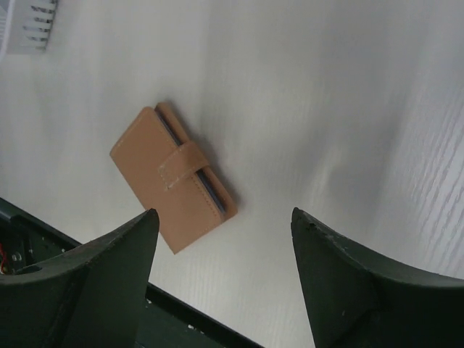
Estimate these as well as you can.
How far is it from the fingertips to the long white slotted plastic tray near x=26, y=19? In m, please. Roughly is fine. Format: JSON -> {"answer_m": 0.26}
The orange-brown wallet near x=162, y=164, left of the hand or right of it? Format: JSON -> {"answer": "left"}
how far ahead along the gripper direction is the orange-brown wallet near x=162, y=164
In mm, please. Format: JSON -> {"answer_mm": 66}
